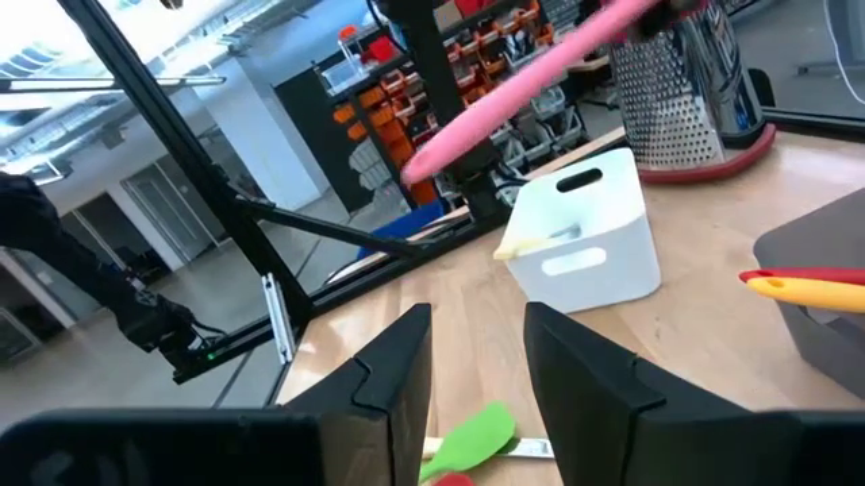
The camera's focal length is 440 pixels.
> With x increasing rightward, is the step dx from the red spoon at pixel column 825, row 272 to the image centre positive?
no
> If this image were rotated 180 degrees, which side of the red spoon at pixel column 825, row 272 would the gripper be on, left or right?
right
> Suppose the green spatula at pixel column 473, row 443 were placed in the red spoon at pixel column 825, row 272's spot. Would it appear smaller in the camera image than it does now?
no
